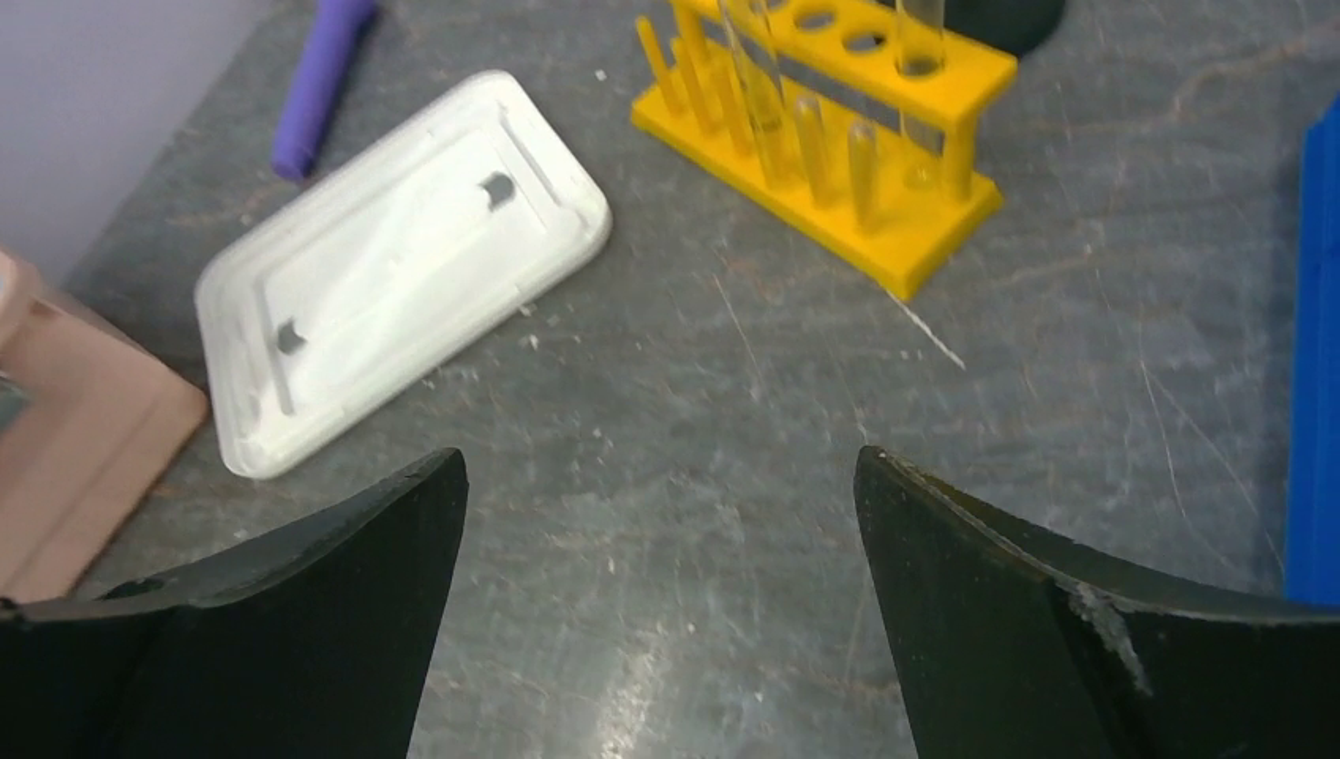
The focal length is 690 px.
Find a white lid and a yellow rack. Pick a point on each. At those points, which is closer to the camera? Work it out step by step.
White lid: pixel (397, 261), depth ≈ 48.3 cm
Yellow rack: pixel (895, 237), depth ≈ 35.5 cm
Comparison: 35.5 < 48.3
Closer: yellow rack
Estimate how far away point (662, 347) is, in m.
0.387
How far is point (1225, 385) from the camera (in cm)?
29.0
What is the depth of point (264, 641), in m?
0.074
